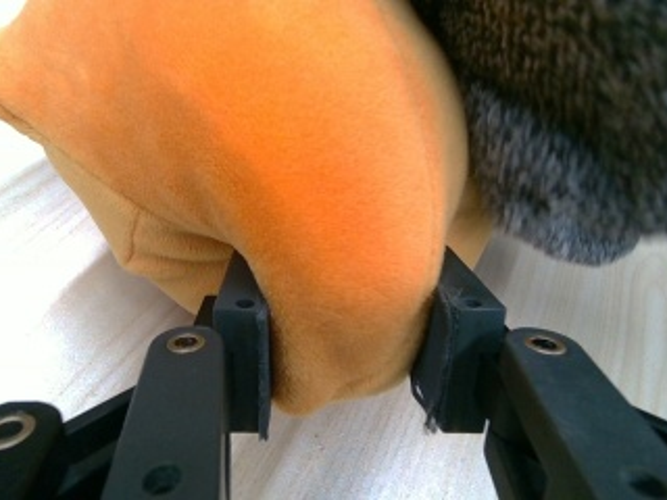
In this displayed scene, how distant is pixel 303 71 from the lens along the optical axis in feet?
0.245

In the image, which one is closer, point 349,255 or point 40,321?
point 349,255

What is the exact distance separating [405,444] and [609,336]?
0.357 ft

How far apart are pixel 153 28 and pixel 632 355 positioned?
20.9 centimetres

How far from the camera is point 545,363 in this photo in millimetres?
68

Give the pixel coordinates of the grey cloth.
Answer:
(588, 103)

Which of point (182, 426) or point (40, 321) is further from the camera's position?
point (40, 321)

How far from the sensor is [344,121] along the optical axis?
0.226 feet

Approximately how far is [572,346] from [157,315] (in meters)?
0.117

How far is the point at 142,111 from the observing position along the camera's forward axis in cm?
7.3

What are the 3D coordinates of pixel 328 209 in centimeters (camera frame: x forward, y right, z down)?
(7.1, -0.1, -0.6)

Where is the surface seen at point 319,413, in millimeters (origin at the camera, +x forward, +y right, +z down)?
(140, -4, 51)

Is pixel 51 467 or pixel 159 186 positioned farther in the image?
pixel 159 186

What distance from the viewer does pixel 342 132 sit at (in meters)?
0.069

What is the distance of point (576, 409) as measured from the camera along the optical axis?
5.9cm

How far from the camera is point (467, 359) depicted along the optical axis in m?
0.078

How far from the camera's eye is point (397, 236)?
0.074 m

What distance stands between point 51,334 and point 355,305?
0.105 m
